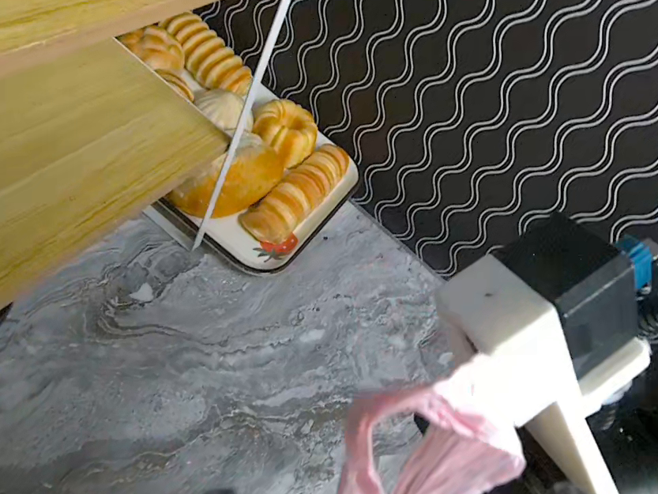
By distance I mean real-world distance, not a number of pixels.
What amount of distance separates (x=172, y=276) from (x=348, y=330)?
20.2cm

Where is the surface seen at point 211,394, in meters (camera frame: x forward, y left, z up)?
(0.528, 0.107, -0.129)

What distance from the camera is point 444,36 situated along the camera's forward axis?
60.5 centimetres

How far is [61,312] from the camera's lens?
0.52 meters

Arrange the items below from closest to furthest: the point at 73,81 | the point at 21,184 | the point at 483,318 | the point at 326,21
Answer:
the point at 483,318 → the point at 21,184 → the point at 73,81 → the point at 326,21

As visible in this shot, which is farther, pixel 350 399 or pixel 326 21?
pixel 326 21

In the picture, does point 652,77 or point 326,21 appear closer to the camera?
point 652,77

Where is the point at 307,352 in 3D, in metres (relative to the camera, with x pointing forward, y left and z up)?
(0.592, 0.020, -0.106)

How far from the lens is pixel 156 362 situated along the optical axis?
0.53 metres

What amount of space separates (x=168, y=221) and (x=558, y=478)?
1.703ft

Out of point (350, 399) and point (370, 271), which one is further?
point (370, 271)

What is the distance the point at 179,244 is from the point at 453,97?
0.36 metres

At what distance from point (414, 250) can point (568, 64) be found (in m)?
0.35

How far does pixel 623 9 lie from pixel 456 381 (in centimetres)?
50.3

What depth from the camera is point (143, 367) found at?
20.40 inches

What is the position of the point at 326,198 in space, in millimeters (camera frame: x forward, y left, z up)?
(704, 0, 61)

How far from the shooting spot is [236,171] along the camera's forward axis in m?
0.61

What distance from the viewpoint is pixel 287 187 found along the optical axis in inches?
26.40

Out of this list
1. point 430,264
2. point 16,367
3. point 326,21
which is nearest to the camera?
point 16,367

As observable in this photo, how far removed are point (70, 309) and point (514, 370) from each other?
0.48 meters

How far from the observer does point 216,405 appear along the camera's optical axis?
526mm

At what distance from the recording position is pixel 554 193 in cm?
62.5

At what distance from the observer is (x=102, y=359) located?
508mm
